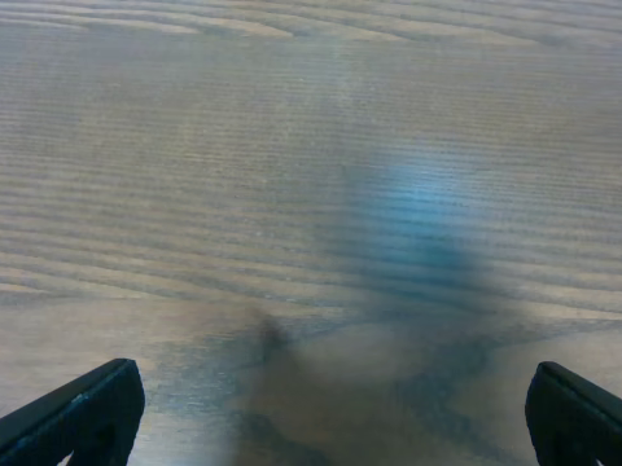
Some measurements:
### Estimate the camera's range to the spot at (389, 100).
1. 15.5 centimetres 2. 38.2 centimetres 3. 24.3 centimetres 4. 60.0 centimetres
3

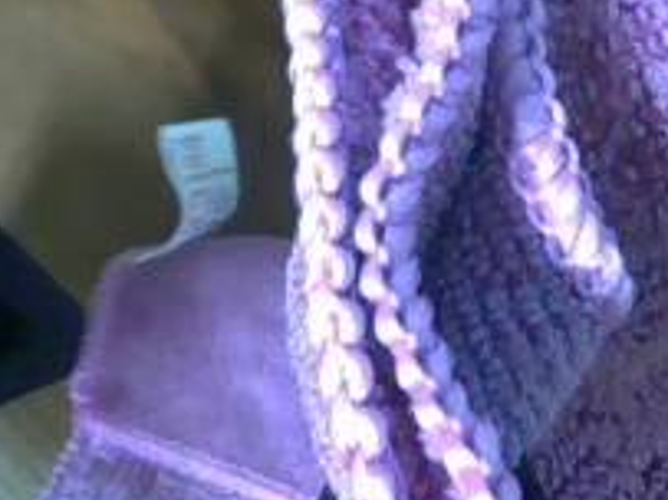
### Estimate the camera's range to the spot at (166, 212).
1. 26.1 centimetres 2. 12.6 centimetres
1

